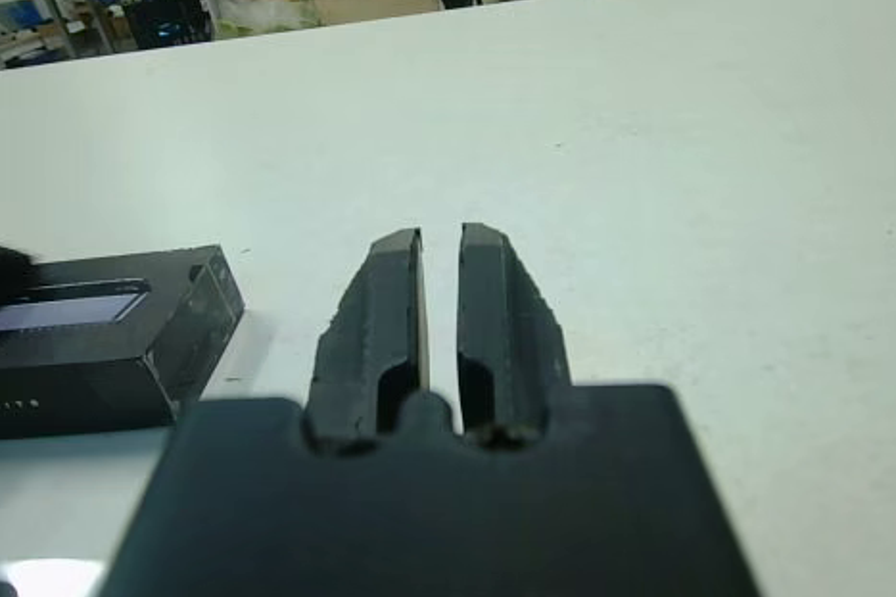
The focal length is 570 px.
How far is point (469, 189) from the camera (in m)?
0.260
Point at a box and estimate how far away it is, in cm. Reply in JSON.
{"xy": [112, 342], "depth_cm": 15.2}
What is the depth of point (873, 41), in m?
0.350
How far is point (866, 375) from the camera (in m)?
0.142
